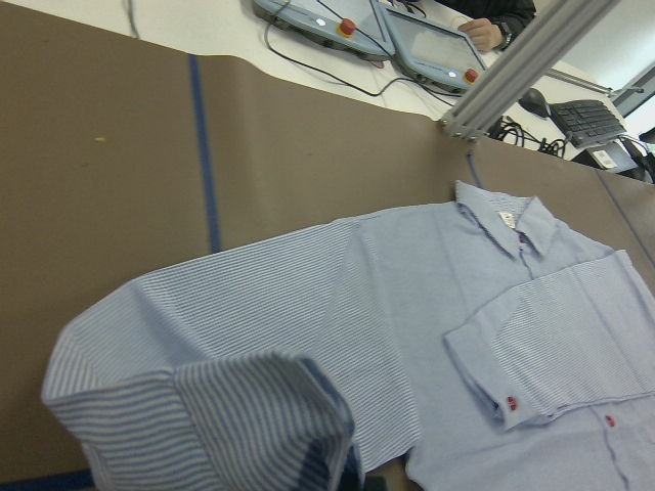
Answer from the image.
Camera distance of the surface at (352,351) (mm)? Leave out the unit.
396

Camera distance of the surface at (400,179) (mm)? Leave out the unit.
573

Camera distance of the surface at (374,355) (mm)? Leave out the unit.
405

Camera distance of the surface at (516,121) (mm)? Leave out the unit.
1138

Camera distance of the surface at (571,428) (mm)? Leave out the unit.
476

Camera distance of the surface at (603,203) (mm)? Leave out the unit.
853

